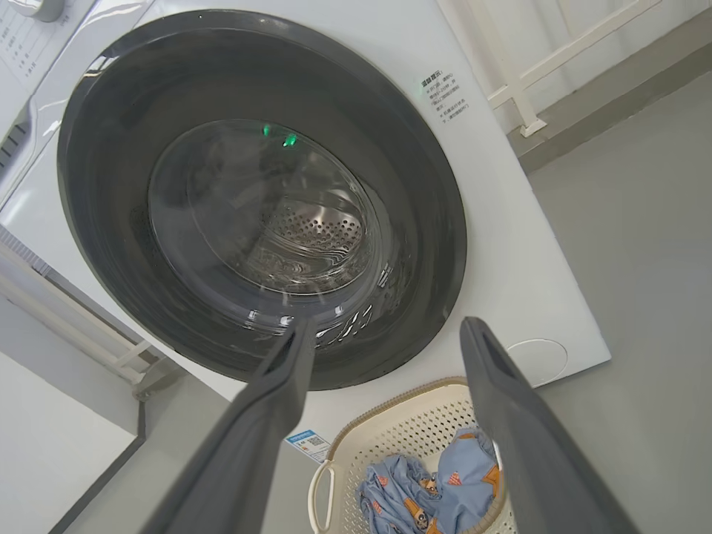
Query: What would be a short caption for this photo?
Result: Gripper facing a front-loading washing machine
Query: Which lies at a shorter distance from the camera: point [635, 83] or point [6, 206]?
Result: Point [6, 206] is nearer.
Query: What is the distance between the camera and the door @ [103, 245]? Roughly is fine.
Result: It's about 18 inches away.
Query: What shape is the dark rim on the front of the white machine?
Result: The dark rim is round, like a wide ring.
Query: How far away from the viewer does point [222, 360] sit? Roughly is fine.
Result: Depth: 21 inches.
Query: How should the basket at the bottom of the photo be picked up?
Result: Lift it by its handles and keep it level so the clothes inside don't fall out.
